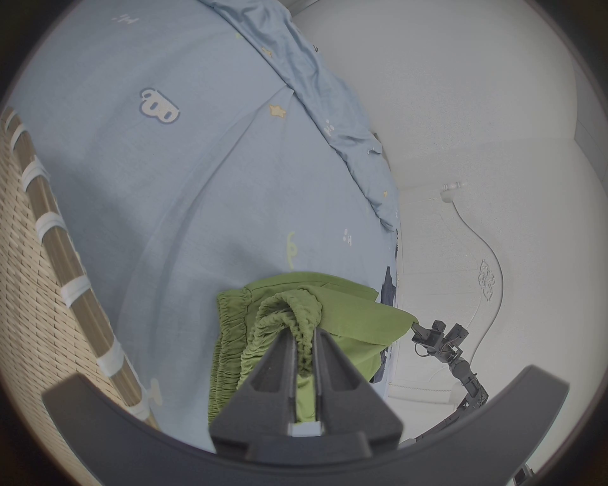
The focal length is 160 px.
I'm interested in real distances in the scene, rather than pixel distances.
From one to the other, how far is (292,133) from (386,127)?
1367 mm

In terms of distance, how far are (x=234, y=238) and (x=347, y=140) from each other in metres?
0.42

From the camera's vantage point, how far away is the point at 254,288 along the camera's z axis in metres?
0.17

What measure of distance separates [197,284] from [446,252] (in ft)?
3.85

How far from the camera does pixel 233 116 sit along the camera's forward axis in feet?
0.56

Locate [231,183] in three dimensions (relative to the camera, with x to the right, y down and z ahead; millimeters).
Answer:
(-79, -66, 166)

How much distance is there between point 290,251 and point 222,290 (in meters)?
0.11

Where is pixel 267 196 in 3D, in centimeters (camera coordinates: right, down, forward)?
(-4.7, -6.1, 20.6)

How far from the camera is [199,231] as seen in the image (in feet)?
0.44

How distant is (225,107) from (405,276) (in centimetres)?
112.1

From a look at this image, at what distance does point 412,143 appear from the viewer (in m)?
1.18

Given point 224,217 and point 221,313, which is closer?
point 221,313

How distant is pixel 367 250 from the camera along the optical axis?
50.9cm

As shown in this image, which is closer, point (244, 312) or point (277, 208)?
point (244, 312)

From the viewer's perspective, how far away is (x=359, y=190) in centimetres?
53.1

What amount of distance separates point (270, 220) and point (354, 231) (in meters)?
0.29

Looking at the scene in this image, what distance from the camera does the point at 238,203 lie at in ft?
0.56

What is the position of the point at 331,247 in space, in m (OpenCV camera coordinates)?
(0.055, 0.009, 0.324)

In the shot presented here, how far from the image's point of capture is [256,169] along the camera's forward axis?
0.20 meters

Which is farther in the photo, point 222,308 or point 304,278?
point 304,278

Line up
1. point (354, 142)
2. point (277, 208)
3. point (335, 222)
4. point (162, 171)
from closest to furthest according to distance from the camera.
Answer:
point (162, 171)
point (277, 208)
point (335, 222)
point (354, 142)

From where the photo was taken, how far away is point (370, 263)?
20.33 inches

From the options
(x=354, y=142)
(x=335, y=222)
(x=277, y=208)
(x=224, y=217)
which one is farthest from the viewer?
(x=354, y=142)
